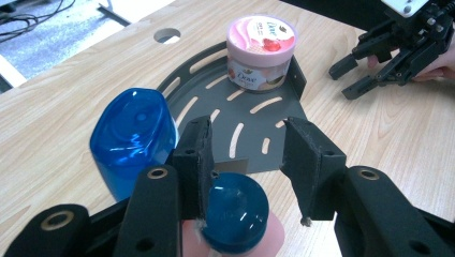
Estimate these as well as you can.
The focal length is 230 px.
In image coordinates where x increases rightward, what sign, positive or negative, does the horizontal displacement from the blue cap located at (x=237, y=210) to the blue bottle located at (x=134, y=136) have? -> negative
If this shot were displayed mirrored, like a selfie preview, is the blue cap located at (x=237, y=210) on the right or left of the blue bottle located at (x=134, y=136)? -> left
